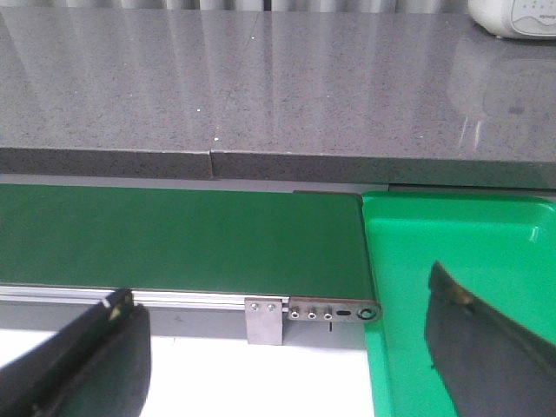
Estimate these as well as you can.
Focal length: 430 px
Operator: What depth does the camera see the point at 245,250 at? (Unit: cm) Answer in JSON.
Robot: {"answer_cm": 42.5}
Operator: Compute the depth of the point at 100,236 in camera coordinates. (Unit: cm) Answer in JSON.
Robot: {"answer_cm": 43.9}
Operator: Pick the nearer of the point at 440,253 and the point at 257,78. Answer in JSON.
Robot: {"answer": "point at 440,253"}
Operator: Tell which is farther away: the point at 414,235 or the point at 318,365. Answer in JSON.
Robot: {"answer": "point at 414,235"}
Operator: Range to the point at 41,372? (Unit: cm) Answer in JSON.
Robot: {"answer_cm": 7.5}
Operator: Length of the straight line joining the point at 440,253 and the point at 100,236? (Unit: cm) Answer in JSON.
Robot: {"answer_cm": 39.0}
Operator: Distance, the point at 414,235 to the point at 245,250? (Unit: cm) Answer in JSON.
Robot: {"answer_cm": 24.0}
